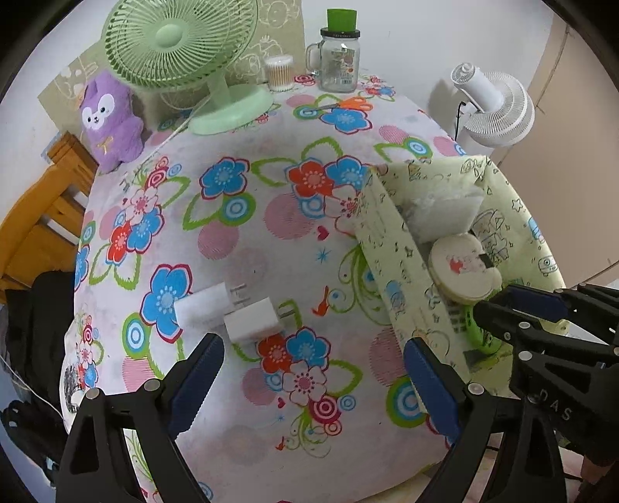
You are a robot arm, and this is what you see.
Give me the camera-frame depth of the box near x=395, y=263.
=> Approximately 6.5 inches
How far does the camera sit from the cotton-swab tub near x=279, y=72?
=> Approximately 13.8 inches
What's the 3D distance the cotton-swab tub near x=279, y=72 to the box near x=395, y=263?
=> Approximately 17.7 inches
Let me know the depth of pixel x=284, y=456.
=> Approximately 7.0 inches
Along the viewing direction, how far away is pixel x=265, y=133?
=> Approximately 13.1 inches
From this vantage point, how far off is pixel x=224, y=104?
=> Approximately 13.4 inches
